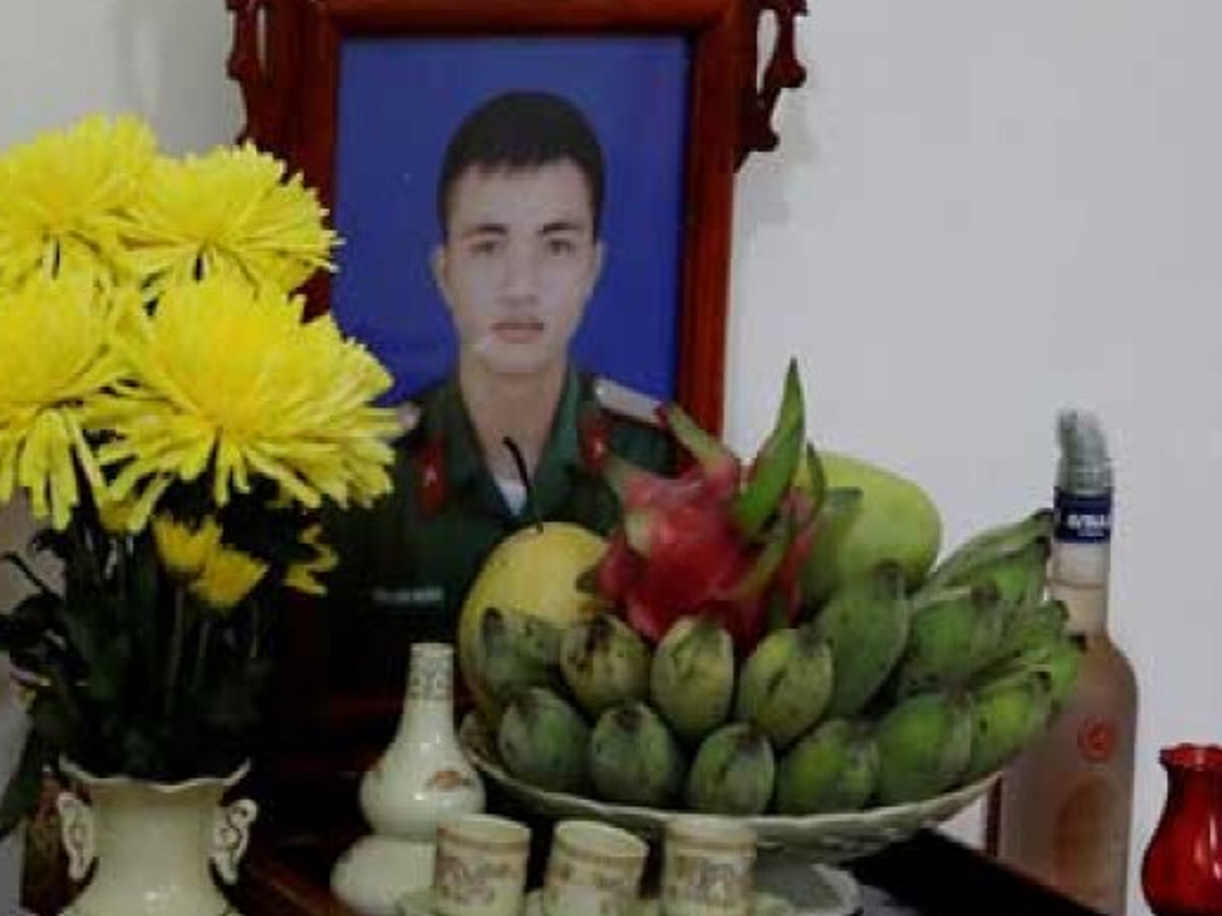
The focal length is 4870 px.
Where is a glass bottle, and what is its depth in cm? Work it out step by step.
Position in the image: (1097, 715)
Opposite edges: (1073, 895), (1092, 416)
Size in the image = √((1092 − 1073)² + (895 − 416)²) = 479 px
Real size ≈ 27.2 cm
Depth = focal length × real size / size in the image = 4870 × 27.2 / 479 = 276.5 cm
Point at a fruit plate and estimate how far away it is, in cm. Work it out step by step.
Position in the image: (769, 829)
Opposite edges: (485, 777), (969, 805)
Size in the image = √((969 − 485)² + (805 − 777)²) = 485 px
Real size ≈ 24.3 cm
Depth = focal length × real size / size in the image = 4870 × 24.3 / 485 = 244.0 cm
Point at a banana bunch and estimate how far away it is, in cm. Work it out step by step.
Position in the image: (793, 689)
Opposite edges: (494, 732), (1078, 651)
Size in the image = √((1078 − 494)² + (732 − 651)²) = 590 px
Real size ≈ 29.6 cm
Depth = focal length × real size / size in the image = 4870 × 29.6 / 590 = 244.3 cm
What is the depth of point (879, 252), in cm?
284.3
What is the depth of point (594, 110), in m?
2.662
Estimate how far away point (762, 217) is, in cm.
280.1
